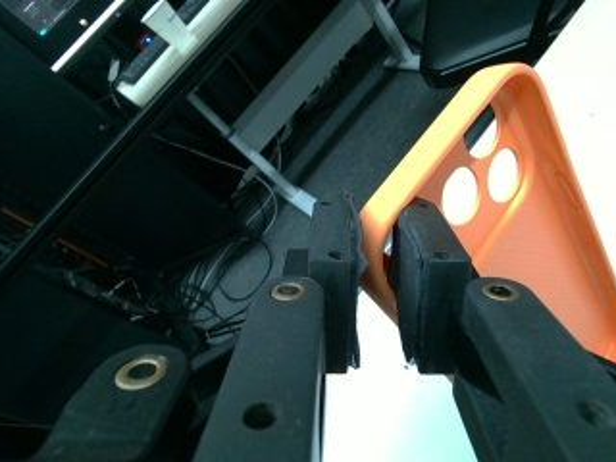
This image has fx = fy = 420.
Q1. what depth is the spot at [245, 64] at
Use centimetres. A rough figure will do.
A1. Maybe 173 centimetres.

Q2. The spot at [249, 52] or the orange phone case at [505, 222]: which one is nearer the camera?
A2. Going with the orange phone case at [505, 222].

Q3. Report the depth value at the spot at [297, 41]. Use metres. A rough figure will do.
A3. I'd say 1.82 metres.

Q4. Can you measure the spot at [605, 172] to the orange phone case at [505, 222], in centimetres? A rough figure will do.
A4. About 21 centimetres.

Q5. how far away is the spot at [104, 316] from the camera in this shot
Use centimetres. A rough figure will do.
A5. About 130 centimetres.

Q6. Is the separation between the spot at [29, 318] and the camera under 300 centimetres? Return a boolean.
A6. True

